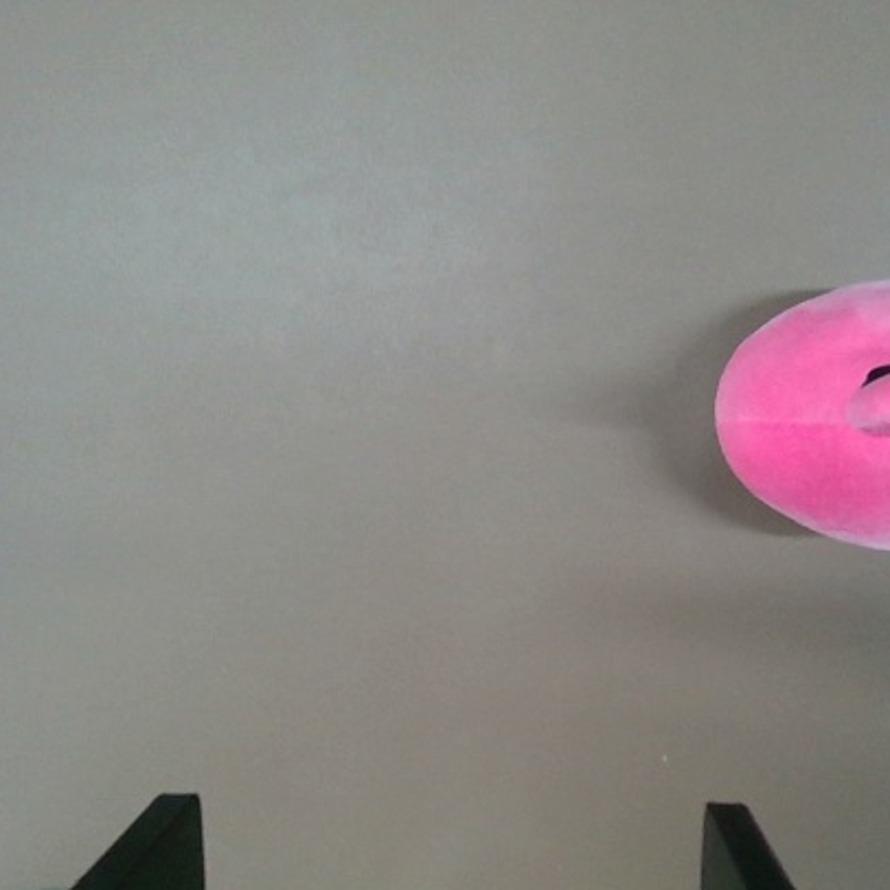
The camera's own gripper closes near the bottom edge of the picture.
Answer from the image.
(1) How much should the hand move in the plane normal to the approach direction to point right at the pink toy at (886,411)? Measure in centimetres.
Solution: 18.1 to the right, 9.9 up
(2) Project the fingertip-to-pink toy at (886,411) vector onto the approach axis: how long is it? Measure in centimetres. Just the number.
Solution: 22.6
